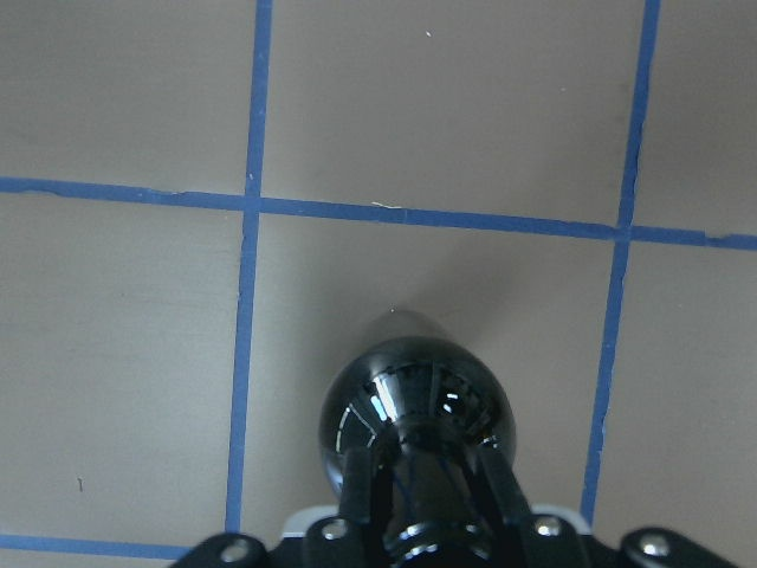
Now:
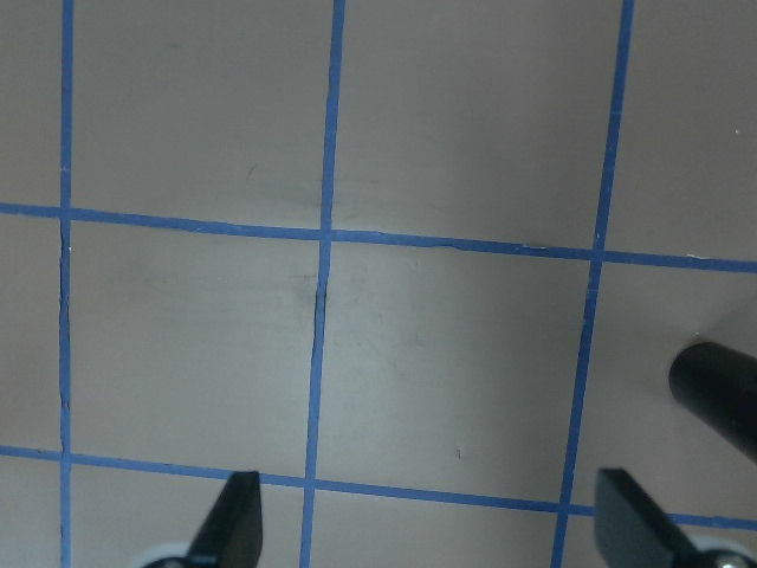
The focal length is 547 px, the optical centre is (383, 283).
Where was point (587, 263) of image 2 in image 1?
[238, 214]
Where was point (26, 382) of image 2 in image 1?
out of view
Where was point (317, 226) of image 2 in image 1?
out of view
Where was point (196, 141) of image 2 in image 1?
out of view
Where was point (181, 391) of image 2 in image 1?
out of view
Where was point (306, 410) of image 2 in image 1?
out of view
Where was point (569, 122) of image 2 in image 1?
[200, 19]
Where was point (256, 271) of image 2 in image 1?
out of view
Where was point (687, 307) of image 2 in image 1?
[377, 274]
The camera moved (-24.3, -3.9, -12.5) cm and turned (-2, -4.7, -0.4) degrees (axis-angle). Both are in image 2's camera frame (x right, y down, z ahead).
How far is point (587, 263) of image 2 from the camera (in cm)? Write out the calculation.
In image 1: (238, 214)
Lens distortion: small
Corrected for the turn = (238, 214) rotated by (2, 4.7, 0.4) degrees = (285, 195)
Disparity in x = 285 - 587 = -302 px
Pixels from centre = 285 - 383 = -98 px
Depth = (focal length * move right - pixels from centre * move ahead) / disparity = (547 * (-24.3) - (-98) * (-12.5)) / (-302) = (-13292.1 - 1225) / (-302) = -14517.1 / (-302) = 48.1 cm
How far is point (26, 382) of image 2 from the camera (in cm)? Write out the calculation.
In image 1: out of view, so can't triangulate
Depth by eye ≈ 52.4 cm
